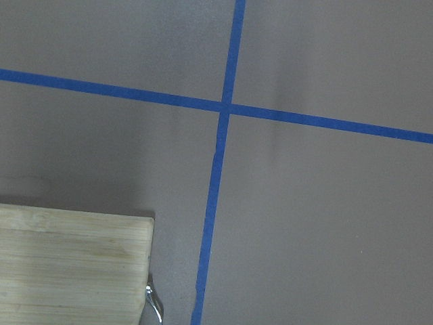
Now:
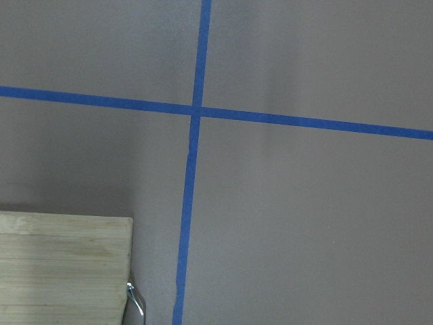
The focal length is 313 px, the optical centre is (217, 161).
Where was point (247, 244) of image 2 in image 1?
[272, 250]
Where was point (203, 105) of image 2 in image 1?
[232, 101]
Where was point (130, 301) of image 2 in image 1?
[148, 305]
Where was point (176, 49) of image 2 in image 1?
[206, 40]
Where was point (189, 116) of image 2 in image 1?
[217, 113]
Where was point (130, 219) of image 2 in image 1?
[152, 219]
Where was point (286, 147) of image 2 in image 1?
[318, 151]
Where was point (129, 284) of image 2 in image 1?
[148, 288]
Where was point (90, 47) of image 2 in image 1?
[116, 34]
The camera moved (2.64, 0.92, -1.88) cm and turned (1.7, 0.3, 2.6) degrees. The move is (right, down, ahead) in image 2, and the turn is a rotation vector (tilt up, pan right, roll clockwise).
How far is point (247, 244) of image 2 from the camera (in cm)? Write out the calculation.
Match in image 1: (272, 250)
Lens distortion: small
Corrected for the turn = (272, 250) rotated by (-1.7, -0.3, -2.6) degrees = (275, 257)
Parallax in x = 275 − 247 = 28 px
Pixels from centre = 275 − 217 = 58 px
Depth = (focal length × move right − pixels from centre × move ahead) ÷ parallax = (313 × 2.64 − 58 × (-1.88)) ÷ 28 = (826.32 − (-109.04)) ÷ 28 = 935.36 ÷ 28 = 33.4 cm
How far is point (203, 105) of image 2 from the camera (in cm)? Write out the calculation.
Match in image 1: (232, 101)
Lens distortion: small
Corrected for the turn = (232, 101) rotated by (-1.7, -0.3, -2.6) degrees = (228, 110)
Parallax in x = 228 − 203 = 25 px
Pixels from centre = 228 − 217 = 11 px
Depth = (focal length × move right − pixels from centre × move ahead) ÷ parallax = (313 × 2.64 − 11 × (-1.88)) ÷ 25 = (826.32 − (-20.68)) ÷ 25 = 847 ÷ 25 = 33.9 cm
